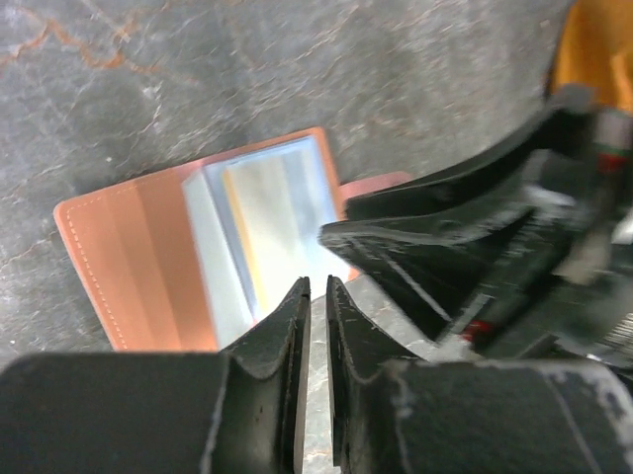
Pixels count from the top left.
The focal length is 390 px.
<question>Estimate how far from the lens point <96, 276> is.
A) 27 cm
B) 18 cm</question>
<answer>B</answer>
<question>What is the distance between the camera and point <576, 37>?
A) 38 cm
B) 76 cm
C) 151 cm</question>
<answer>A</answer>
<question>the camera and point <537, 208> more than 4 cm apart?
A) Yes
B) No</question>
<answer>A</answer>
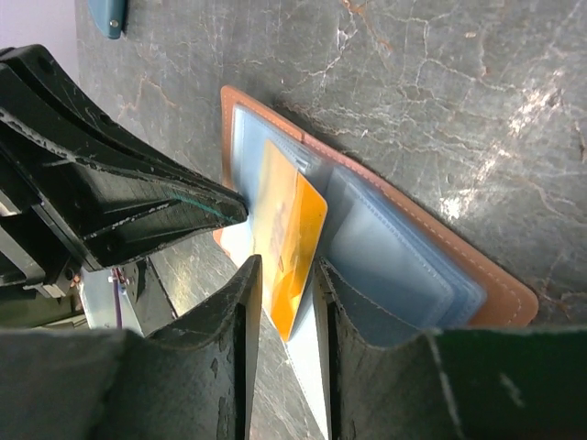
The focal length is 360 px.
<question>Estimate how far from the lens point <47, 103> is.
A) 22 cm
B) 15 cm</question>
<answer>B</answer>
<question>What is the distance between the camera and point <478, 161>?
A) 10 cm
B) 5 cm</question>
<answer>A</answer>
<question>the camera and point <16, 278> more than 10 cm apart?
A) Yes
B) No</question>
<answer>A</answer>
